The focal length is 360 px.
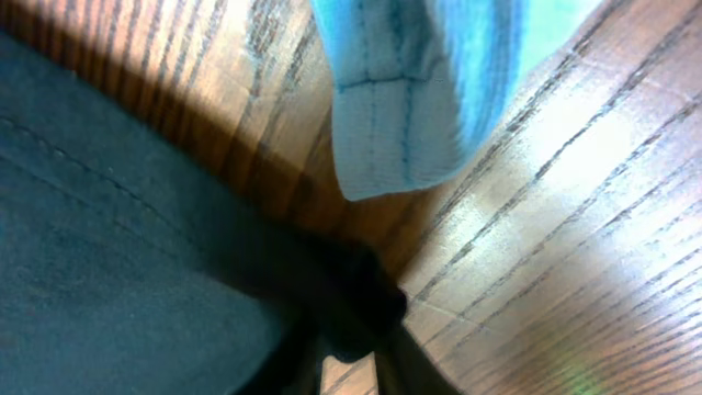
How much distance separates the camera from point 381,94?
0.059 metres

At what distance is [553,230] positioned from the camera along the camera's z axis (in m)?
0.079

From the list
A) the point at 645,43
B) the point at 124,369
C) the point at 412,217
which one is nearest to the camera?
the point at 645,43

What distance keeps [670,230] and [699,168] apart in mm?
15

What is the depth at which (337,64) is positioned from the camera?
0.203 ft

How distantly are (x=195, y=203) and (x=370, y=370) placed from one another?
7.5cm

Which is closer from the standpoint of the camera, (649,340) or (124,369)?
(649,340)

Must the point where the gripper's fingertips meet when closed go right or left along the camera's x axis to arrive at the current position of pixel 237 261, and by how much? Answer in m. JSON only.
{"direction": "left", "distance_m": 0.027}

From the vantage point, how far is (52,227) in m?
0.086

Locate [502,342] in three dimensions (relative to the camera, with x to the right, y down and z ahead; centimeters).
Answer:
(4.4, 4.1, 9.9)

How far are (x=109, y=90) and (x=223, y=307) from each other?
60mm

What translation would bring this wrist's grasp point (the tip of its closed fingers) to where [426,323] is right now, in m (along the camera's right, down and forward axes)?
(0.022, 0.001, 0.004)

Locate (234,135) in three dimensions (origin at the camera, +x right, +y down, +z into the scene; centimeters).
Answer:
(-2.4, -1.3, 7.6)

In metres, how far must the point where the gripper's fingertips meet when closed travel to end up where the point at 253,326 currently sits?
0.027

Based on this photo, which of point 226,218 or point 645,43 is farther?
point 226,218

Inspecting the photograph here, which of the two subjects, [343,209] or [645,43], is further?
[343,209]

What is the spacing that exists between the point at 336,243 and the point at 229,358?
0.183ft

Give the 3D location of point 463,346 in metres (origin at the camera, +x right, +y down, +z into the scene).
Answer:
(0.033, 0.043, 0.102)

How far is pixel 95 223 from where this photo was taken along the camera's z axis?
0.085m

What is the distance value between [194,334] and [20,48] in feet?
0.265

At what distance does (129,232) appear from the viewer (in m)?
0.086

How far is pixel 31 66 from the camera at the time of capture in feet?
0.234

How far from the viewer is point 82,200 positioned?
82 mm

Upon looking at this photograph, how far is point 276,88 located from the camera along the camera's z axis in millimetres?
70

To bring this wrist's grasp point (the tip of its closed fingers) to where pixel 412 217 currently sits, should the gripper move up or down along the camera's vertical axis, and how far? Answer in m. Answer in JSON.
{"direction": "up", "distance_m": 0.030}

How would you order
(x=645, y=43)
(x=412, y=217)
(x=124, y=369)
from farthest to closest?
(x=124, y=369), (x=412, y=217), (x=645, y=43)

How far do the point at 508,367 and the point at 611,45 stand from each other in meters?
0.088
